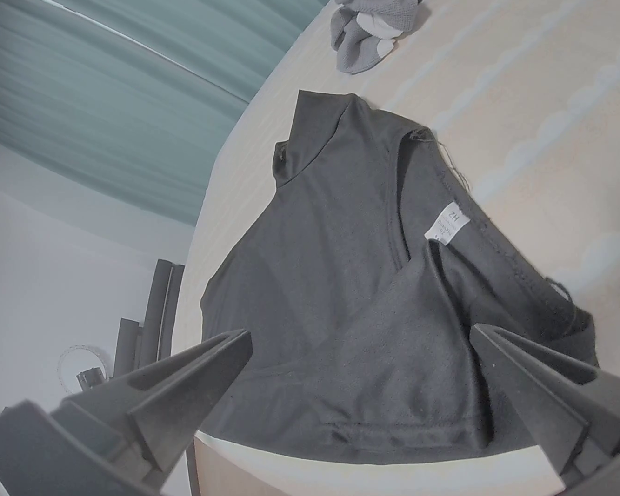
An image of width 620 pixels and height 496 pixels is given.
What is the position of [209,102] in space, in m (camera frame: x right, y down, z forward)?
(-0.752, -0.983, 1.482)

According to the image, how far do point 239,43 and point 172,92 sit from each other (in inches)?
23.31

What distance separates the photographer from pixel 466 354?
11.1cm

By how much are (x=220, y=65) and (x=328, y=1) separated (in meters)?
0.77

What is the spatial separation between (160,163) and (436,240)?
7.797 ft

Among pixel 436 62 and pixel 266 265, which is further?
pixel 266 265

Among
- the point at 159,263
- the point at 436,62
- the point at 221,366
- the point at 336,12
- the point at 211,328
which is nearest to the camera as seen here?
the point at 221,366

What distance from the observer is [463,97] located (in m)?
0.15

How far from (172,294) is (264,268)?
7.521ft

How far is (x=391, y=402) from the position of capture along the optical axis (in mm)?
141

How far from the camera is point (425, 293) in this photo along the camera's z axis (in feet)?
0.47

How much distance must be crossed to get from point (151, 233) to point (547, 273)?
2880 mm

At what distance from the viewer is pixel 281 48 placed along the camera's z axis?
1.18 meters

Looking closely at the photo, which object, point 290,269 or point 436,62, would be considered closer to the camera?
point 436,62

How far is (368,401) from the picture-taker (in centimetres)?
15.7

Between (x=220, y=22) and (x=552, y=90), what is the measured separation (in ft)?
5.44

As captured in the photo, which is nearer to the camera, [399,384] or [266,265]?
[399,384]

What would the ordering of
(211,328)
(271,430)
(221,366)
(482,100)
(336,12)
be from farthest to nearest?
(211,328) → (336,12) → (271,430) → (482,100) → (221,366)

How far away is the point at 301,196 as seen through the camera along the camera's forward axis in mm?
315

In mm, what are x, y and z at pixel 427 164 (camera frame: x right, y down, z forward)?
(90, -63, 164)

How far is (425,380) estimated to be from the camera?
128mm

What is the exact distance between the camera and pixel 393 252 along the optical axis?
175 millimetres

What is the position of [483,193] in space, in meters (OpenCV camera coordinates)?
(0.110, -0.033, 0.126)
